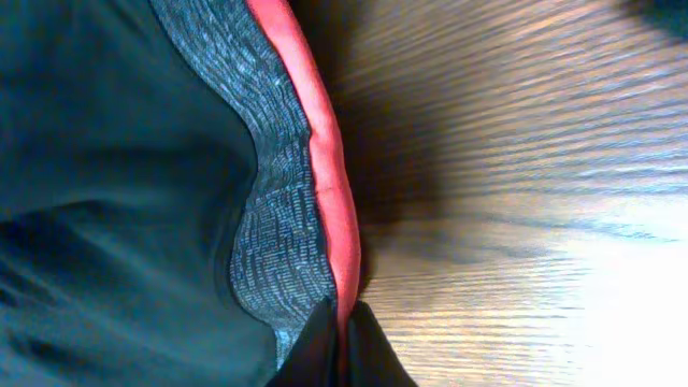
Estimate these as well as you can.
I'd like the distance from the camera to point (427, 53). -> approximately 4.4 in
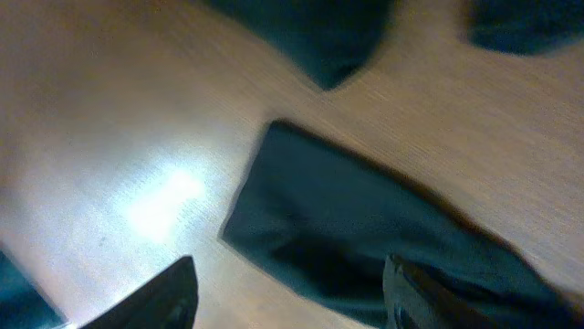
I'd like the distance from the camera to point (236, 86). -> approximately 10.0 in
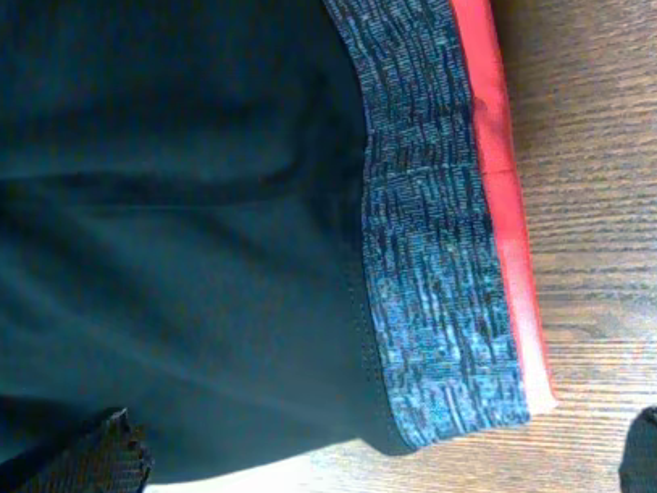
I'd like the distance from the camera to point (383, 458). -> approximately 8.0 in
